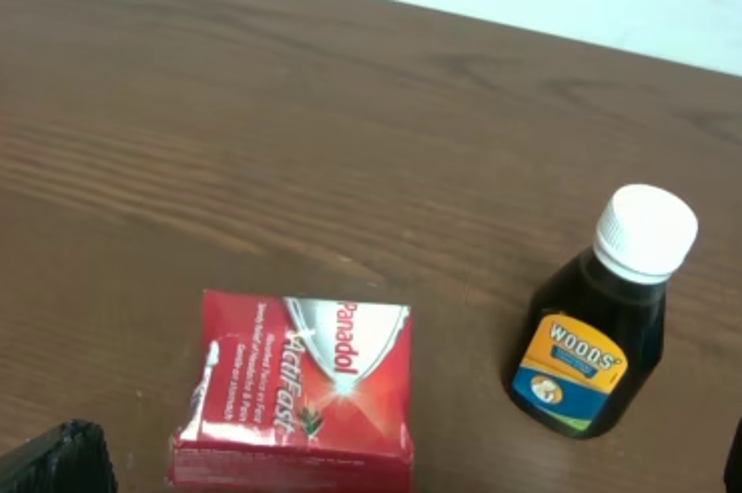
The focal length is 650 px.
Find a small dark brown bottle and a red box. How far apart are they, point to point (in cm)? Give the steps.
Small dark brown bottle: pixel (588, 357), depth ≈ 24.6 cm
Red box: pixel (299, 403), depth ≈ 23.5 cm
Difference in the image plane ≈ 10.8 cm
Depth difference = 24.6 − 23.5 = 1.1 cm
Total distance = √(difference in the image plane² + depth difference²) = √(10.8² + 1.1²) = 10.9 cm
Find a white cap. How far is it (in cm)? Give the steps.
Location: (646, 231)
Edges: (620, 276), (668, 192)
Span in pixels = √((668 − 620)² + (276 − 192)²) = 97 px
Actual span ≈ 3.3 cm
Distance = focal length × actual span / span in pixels = 650 × 3.3 / 97 = 22.1 cm
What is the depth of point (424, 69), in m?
0.507
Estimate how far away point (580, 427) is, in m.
0.270
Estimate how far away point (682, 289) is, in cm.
36.1
